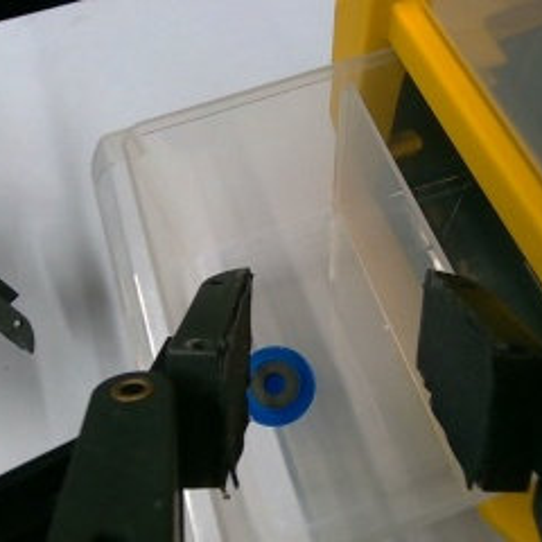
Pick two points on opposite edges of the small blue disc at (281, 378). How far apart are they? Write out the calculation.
Actual size ≈ 2.8 cm
Endpoints: (277, 428), (285, 349)
Size in pixels = √((285 - 277)² + (428 - 349)²) = 79 px
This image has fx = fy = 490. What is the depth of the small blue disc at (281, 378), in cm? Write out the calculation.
Depth = focal length · actual size / size in pixels = 490 · 2.8 / 79 = 17.4 cm
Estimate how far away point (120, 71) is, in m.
0.287
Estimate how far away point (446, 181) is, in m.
0.225
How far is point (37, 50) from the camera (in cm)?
29.5
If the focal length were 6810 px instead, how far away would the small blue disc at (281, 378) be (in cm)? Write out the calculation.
Depth = focal length · actual size / size in pixels = 6810 · 2.8 / 79 = 241.4 cm
